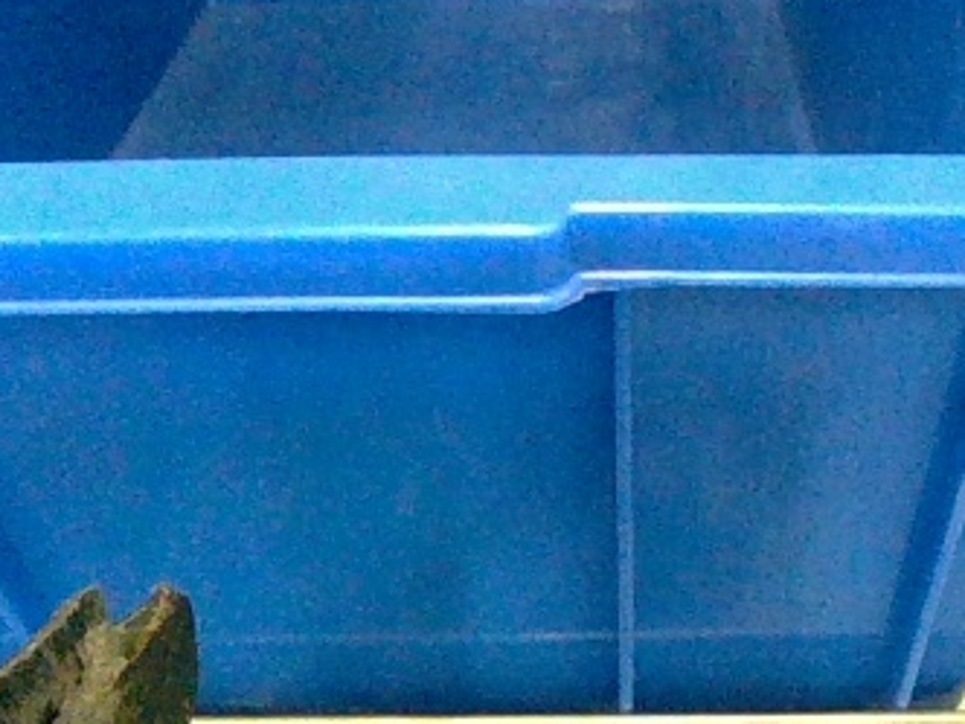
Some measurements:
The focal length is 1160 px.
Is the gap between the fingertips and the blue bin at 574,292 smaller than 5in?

yep

